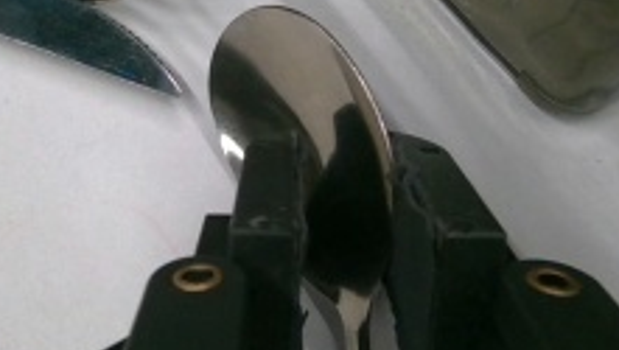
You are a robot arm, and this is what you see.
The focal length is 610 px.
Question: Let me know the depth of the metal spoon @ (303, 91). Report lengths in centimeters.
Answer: 9.1 cm

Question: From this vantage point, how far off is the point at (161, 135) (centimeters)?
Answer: 12.0 cm

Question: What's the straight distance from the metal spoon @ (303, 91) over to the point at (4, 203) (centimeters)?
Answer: 6.4 cm

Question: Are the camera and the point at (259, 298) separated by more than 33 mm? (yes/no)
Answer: yes

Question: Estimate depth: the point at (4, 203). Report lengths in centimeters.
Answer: 11.4 cm

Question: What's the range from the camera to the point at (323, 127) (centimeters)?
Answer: 9.0 cm

